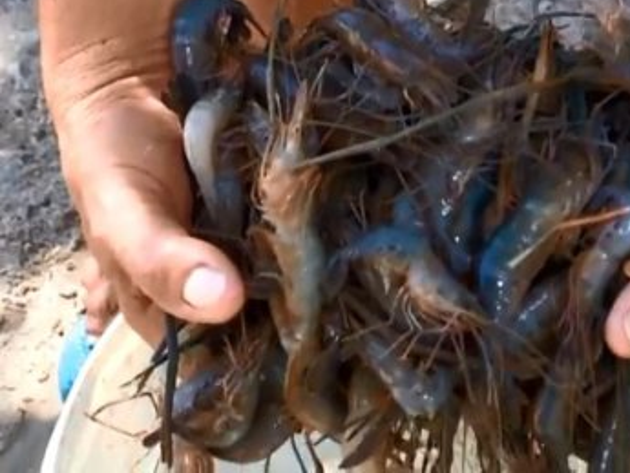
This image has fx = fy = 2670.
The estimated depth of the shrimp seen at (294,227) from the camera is 109.4 centimeters.
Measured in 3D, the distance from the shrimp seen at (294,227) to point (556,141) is 11.8 centimeters.
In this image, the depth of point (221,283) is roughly 110.0 centimeters.
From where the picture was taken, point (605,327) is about 110.5 centimeters away.
